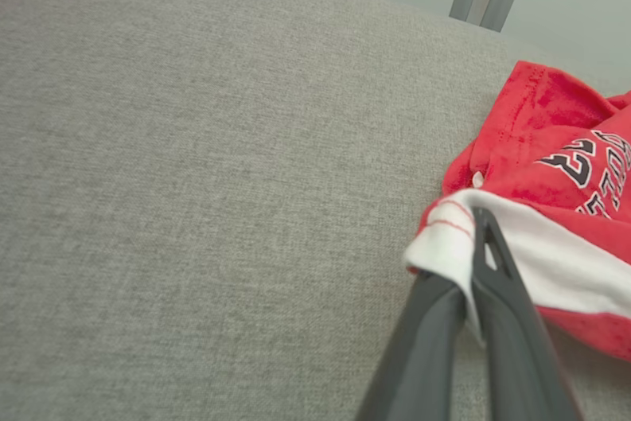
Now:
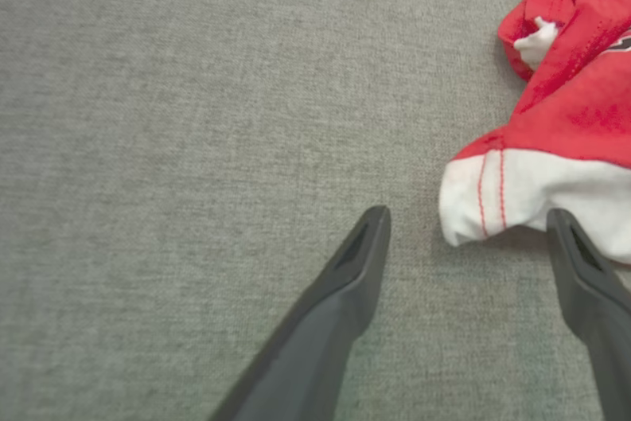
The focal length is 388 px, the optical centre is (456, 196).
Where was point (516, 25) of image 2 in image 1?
[460, 172]
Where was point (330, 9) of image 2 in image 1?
[281, 158]
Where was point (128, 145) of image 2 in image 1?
[47, 317]
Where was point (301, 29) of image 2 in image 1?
[247, 181]
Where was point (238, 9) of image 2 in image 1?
[188, 160]
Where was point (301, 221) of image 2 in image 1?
[211, 405]
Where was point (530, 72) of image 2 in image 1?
hidden
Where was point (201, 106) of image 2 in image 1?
[130, 271]
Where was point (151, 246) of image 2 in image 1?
out of view
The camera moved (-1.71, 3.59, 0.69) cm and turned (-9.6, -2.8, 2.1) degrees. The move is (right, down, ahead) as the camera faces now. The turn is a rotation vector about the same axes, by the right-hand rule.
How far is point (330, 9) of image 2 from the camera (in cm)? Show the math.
Match in image 1: (281, 158)
Lens distortion: small
With the camera's turn undone = (281, 158) rotated by (9.6, 2.8, -2.1) degrees = (296, 98)
Parallax in y = 98 − 9 = 89 px
Pixels from centre = 98 − 196 = -98 px
Depth = (focal length × move down − pixels from centre × move ahead) ÷ parallax = (388 × 3.59 − (-98) × 0.69) ÷ 89 = (1392.92 − (-67.62)) ÷ 89 = 1460.54 ÷ 89 = 16.4 cm
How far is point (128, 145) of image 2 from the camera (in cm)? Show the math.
Match in image 1: (47, 317)
Lens distortion: too large to triangulate
Depth ≈ 10.9 cm
